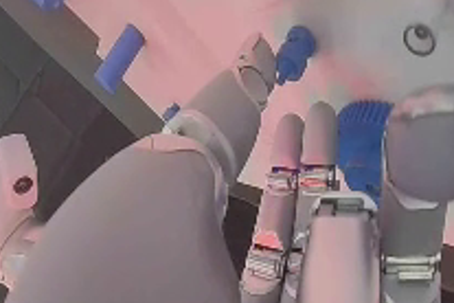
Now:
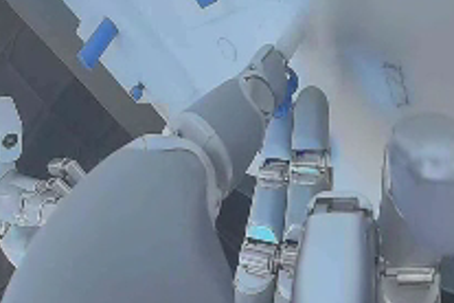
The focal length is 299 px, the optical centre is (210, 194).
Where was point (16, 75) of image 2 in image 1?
[46, 111]
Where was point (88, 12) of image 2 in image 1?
[108, 23]
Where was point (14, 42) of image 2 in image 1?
[40, 77]
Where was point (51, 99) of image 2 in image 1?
[81, 133]
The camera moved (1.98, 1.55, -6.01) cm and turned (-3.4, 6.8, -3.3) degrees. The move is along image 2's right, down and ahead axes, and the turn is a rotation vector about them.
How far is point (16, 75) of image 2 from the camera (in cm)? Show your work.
Match in image 1: (46, 111)
Lens distortion: too large to triangulate
Depth by eye ≈ 98.7 cm
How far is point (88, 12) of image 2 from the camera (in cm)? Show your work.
Match in image 1: (108, 23)
Lens distortion: too large to triangulate
Depth by eye ≈ 26.7 cm
